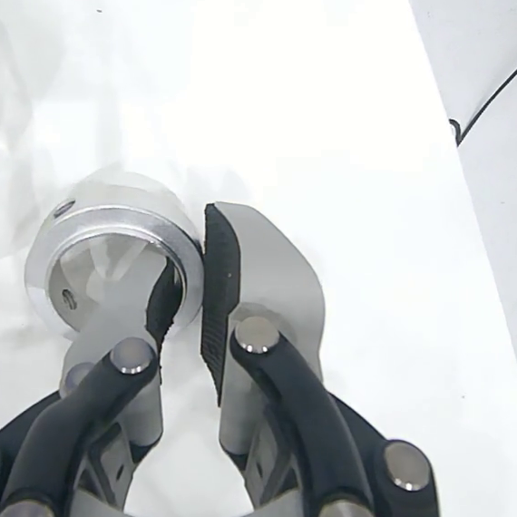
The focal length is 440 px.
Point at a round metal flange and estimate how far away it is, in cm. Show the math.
Position in the image: (104, 223)
Endpoints: (26, 259), (200, 250)
Apparent size = sqrt((200 - 26)**2 + (259 - 250)**2) = 174 px
Real size ~ 4.5 cm
Distance from the camera = focal length * real size / apparent size = 440 * 4.5 / 174 = 11.4 cm
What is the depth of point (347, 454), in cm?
6.6
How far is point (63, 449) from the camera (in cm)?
7.0
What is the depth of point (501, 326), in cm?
15.3
